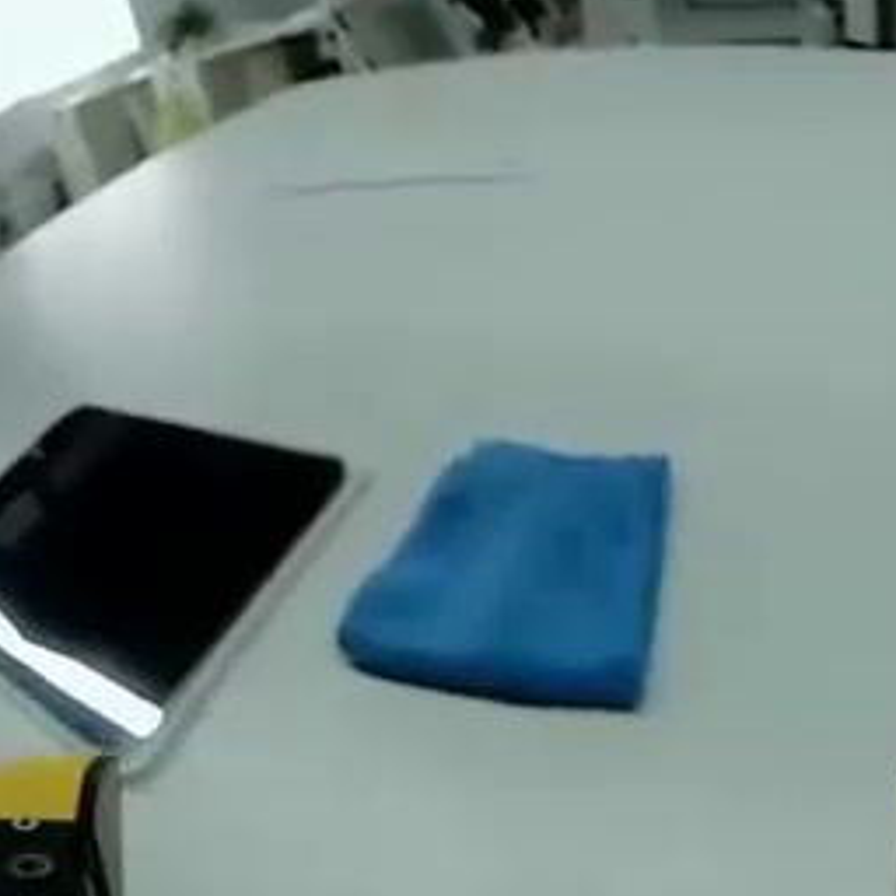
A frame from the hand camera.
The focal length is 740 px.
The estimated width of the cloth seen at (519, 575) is 3.7 inches.
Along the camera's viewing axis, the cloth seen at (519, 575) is 9.2 inches out.
